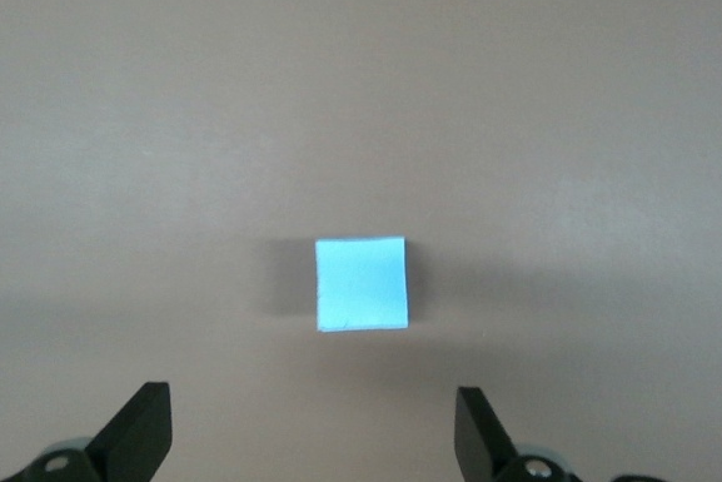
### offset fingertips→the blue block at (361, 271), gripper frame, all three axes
Right 2.1 centimetres, up 2.5 centimetres, forward 14.6 centimetres.

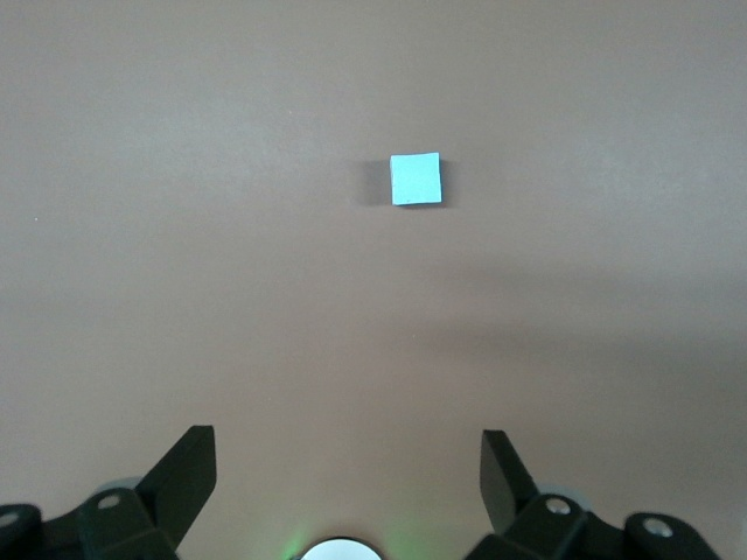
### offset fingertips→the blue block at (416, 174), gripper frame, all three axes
Right 5.7 centimetres, up 16.2 centimetres, forward 39.8 centimetres.

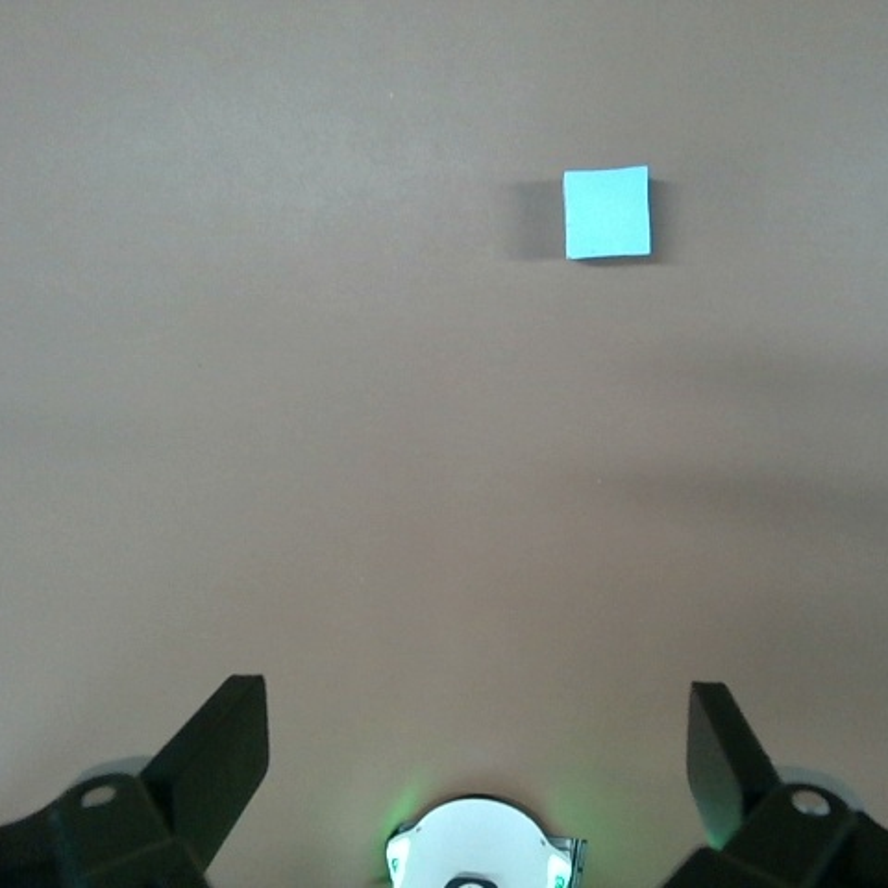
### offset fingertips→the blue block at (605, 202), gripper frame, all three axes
Right 6.7 centimetres, up 20.5 centimetres, forward 35.2 centimetres.

